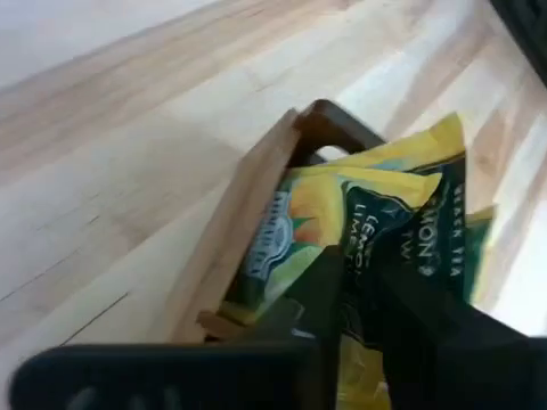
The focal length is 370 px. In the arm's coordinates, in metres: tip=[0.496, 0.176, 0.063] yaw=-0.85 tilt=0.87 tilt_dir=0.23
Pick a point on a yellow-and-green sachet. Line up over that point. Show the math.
Yellow-and-green sachet: at (364, 211)
Spot straight below the gripper: (269, 295)
Offset right in the picture: about -0.003 m
Offset up in the picture: about 0.015 m
Picture right, in the arm's axes = (cos(yaw), sin(yaw)) = (cos(-0.85), sin(-0.85)) = (0.660, -0.751)
Picture up, in the arm's axes = (-sin(yaw), cos(yaw)) = (0.751, 0.660)
Move = offset right * picture right + offset up * picture up = -0.003 * (0.660, -0.751) + 0.015 * (0.751, 0.660) = (0.009, 0.012) m
New position = tip + move = (0.496, 0.176) + (0.009, 0.012) = (0.505, 0.188) m
Distance to move = sqrt(0.009^2 + 0.012^2) = 0.015 m
Lined up before the move (within 0.02 m)? 0.015 < 0.02, so yes
